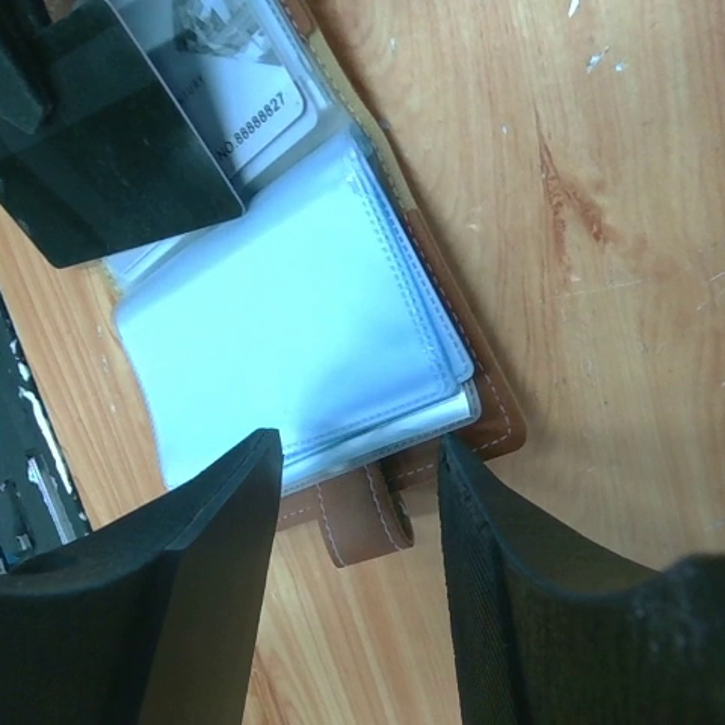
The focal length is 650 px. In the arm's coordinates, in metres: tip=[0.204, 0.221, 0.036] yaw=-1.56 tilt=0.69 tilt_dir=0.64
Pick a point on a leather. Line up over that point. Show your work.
Leather: at (351, 502)
Spot straight below the gripper: (355, 442)
Gap right in the image ~ -0.003 m
Gap up in the image ~ -0.018 m
Image right, in the arm's axes = (cos(yaw), sin(yaw)) = (cos(-1.56), sin(-1.56)) = (0.011, -1.000)
Image up, in the arm's axes = (-sin(yaw), cos(yaw)) = (1.000, 0.011)
Move = gap right * image right + gap up * image up = -0.003 * (0.011, -1.000) + (-0.018) * (1.000, 0.011) = (-0.018, 0.003) m
Target = tip + move = (0.204, 0.221) + (-0.018, 0.003) = (0.186, 0.224) m
Length of the move = sqrt((-0.018)**2 + 0.003**2) = 0.018 m
Lined up before moving (within 0.02 m)? 0.018 < 0.02, so yes
